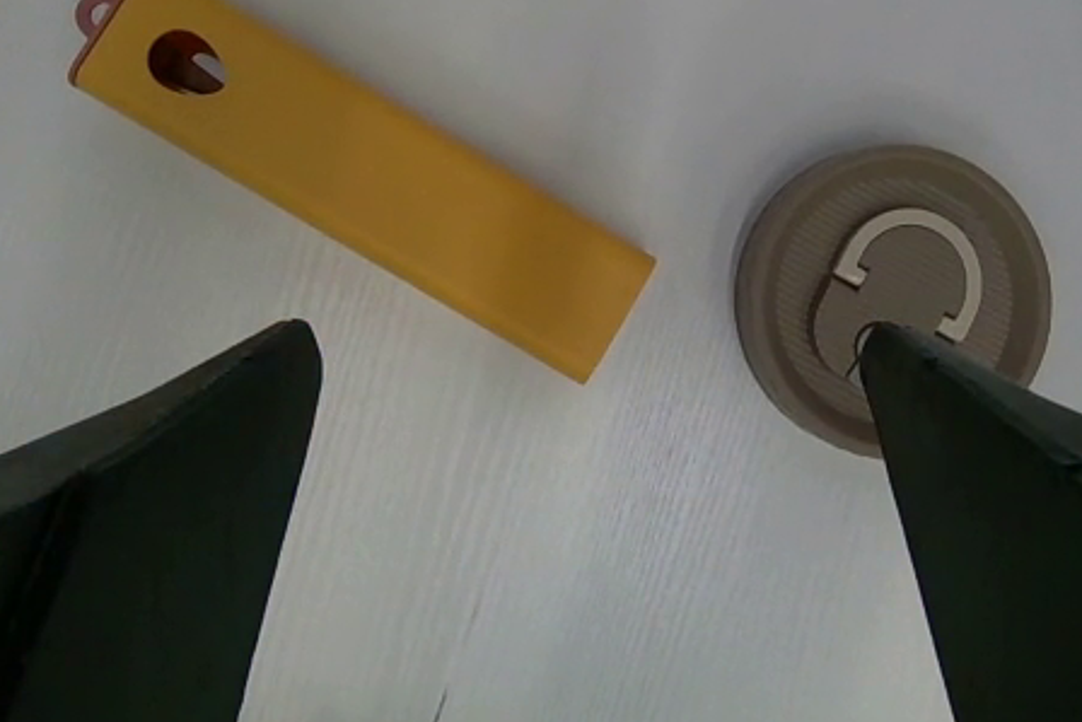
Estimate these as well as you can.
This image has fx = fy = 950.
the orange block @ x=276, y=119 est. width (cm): 4.9
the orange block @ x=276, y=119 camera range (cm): 31.1
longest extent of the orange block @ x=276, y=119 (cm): 21.4
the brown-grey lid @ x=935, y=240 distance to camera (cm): 34.3
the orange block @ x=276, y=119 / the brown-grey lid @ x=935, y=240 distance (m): 0.235
